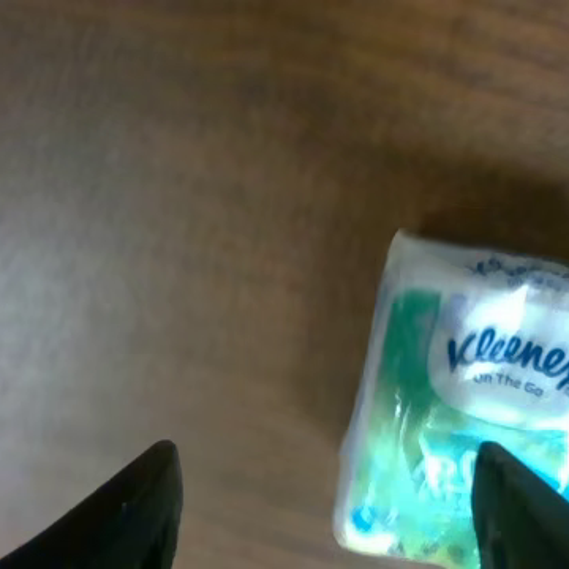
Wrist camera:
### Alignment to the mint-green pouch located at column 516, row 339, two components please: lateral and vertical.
Right 1.5 inches; up 0.9 inches.

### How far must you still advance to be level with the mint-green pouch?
0.4 inches.

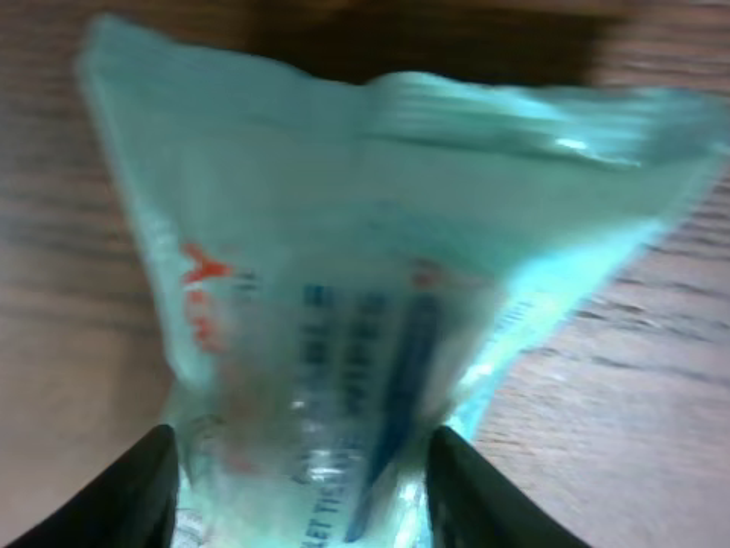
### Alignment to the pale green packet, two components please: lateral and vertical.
Right 0.6 inches; up 1.8 inches.

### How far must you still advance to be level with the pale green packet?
0.2 inches.

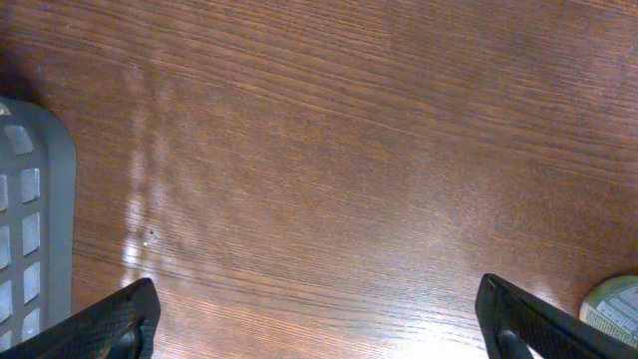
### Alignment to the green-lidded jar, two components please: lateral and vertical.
Right 8.6 inches; down 4.6 inches.

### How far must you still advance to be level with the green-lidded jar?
4.1 inches.

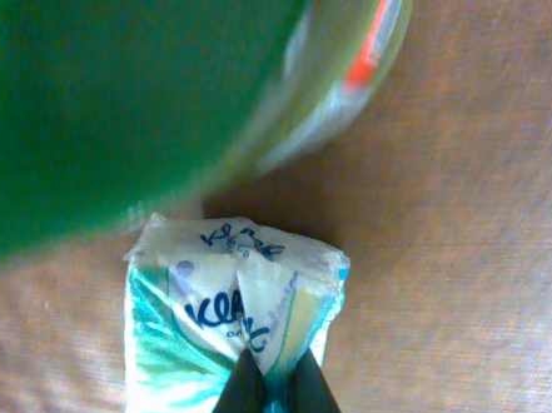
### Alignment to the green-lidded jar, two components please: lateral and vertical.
Left 2.1 inches; up 2.1 inches.

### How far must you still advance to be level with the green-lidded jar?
1.5 inches.

